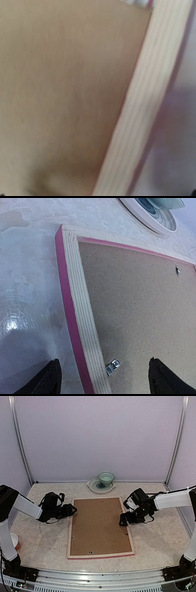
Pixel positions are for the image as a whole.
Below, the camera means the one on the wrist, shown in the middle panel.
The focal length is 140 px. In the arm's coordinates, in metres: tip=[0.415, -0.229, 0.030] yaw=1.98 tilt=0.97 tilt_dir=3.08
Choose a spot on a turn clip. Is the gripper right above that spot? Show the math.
Turn clip: at (112, 366)
Spot straight below the gripper: (100, 367)
Error right in the image ≈ 0.019 m
Error up in the image ≈ -0.003 m
Image right, in the arm's axes = (cos(yaw), sin(yaw)) = (cos(1.98), sin(1.98)) = (-0.398, 0.917)
Image up, in the arm's axes = (-sin(yaw), cos(yaw)) = (-0.917, -0.398)
Move = error right · image right + error up · image up = 0.019 · (-0.398, 0.917) + (-0.003) · (-0.917, -0.398) = (-0.005, 0.019) m
New position = tip + move = (0.415, -0.229) + (-0.005, 0.019) = (0.410, -0.210) m
Distance to move = √((-0.005)² + 0.019²) = 0.01965 m
Lined up (within 0.02 m)? 0.01965 < 0.02, so yes
